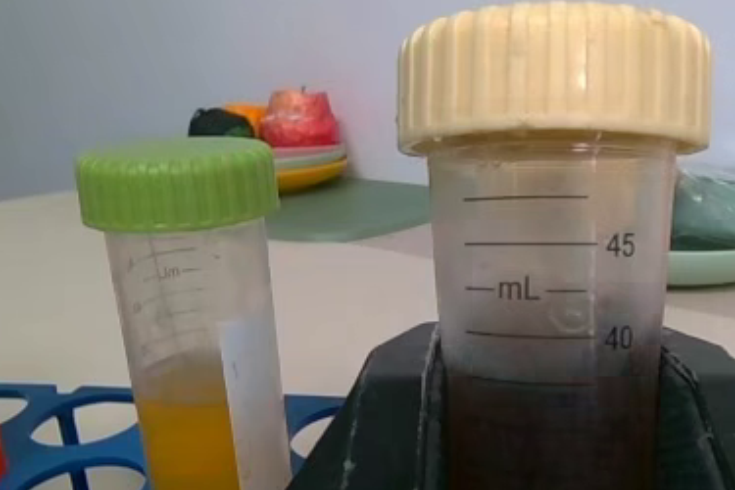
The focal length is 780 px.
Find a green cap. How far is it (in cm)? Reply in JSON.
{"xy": [183, 185], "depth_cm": 12.5}
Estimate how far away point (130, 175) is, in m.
0.124
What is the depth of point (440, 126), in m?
0.074
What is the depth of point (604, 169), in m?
0.075
